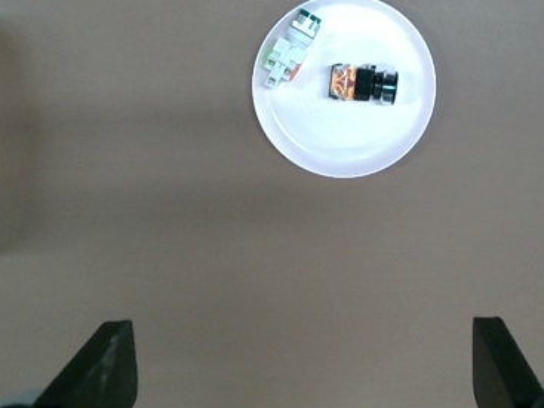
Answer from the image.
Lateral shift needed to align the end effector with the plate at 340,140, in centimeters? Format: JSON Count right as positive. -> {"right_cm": 1.4}
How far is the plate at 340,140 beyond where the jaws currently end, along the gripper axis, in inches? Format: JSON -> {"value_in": 17.2}
